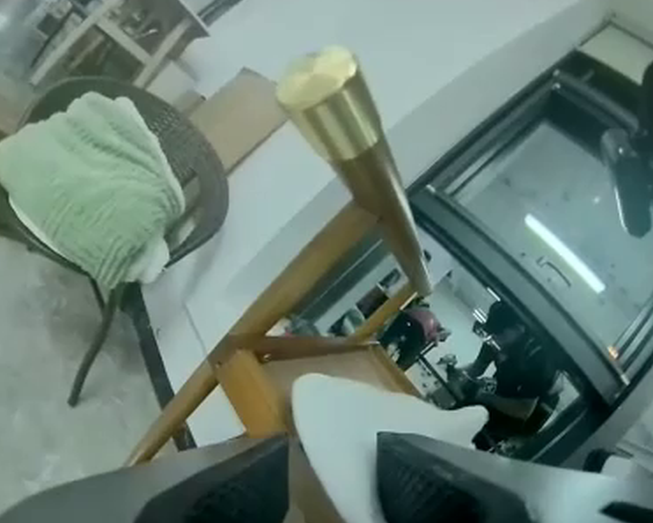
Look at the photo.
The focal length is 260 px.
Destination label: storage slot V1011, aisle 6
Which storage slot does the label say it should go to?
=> Slot V1011
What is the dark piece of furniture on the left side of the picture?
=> A chair
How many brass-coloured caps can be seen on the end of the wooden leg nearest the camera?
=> There is one brass-coloured cap.
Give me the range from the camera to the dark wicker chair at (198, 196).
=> 766 mm
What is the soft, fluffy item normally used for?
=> Drying or wiping things
